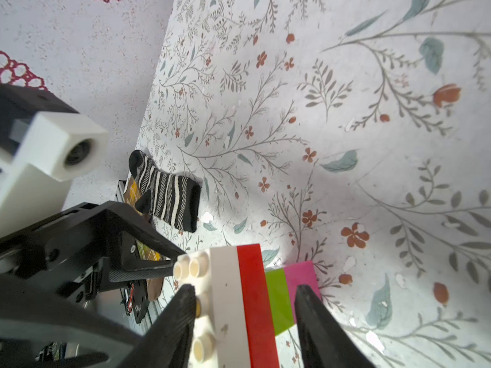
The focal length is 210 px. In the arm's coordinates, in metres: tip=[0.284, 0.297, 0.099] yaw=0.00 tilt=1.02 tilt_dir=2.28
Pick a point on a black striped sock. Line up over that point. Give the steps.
Black striped sock: pixel (170, 193)
Going straight down, the gripper lands at: (330, 274)
Error right in the image ≈ -0.259 m
Error up in the image ≈ 0.087 m
Image right, in the arm's axes = (cos(yaw), sin(yaw)) = (cos(0.00), sin(0.00)) = (1.000, 0.000)
Image up, in the arm's axes = (-sin(yaw), cos(yaw)) = (0.000, 1.000)
Move = error right × image right + error up × image up = -0.259 × (1.000, 0.000) + 0.087 × (0.000, 1.000) = (-0.259, 0.087) m
New position = tip + move = (0.284, 0.297) + (-0.259, 0.087) = (0.025, 0.384) m
Distance to move = √((-0.259)² + 0.087²) = 0.273 m
Lined up already (within 0.02 m)? 0.273 ≥ 0.02, so no
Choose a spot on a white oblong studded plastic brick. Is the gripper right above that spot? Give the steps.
White oblong studded plastic brick: pixel (202, 345)
Going straight down, the gripper lands at: (330, 274)
Error right in the image ≈ -0.010 m
Error up in the image ≈ -0.017 m
Image right, in the arm's axes = (cos(yaw), sin(yaw)) = (cos(0.00), sin(0.00)) = (1.000, 0.000)
Image up, in the arm's axes = (-sin(yaw), cos(yaw)) = (0.000, 1.000)
Move = error right × image right + error up × image up = -0.010 × (1.000, 0.000) + (-0.017) × (0.000, 1.000) = (-0.010, -0.017) m
New position = tip + move = (0.284, 0.297) + (-0.010, -0.017) = (0.274, 0.280) m
Distance to move = √((-0.010)² + (-0.017)²) = 0.01972 m
Lined up (within 0.02 m)? 0.01972 < 0.02, so yes
